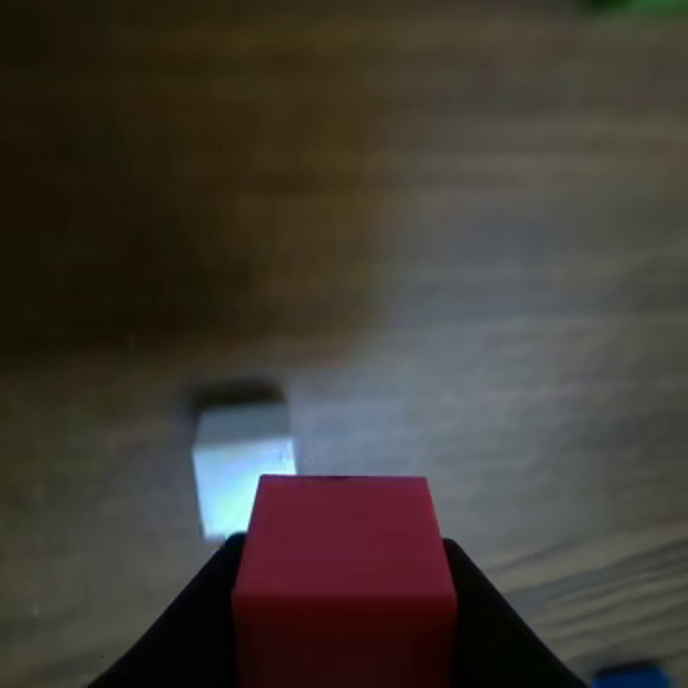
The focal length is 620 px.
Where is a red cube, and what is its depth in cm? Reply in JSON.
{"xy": [344, 602], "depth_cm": 7.3}
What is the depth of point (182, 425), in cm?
18.1
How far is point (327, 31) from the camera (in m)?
0.161
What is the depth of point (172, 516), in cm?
18.8
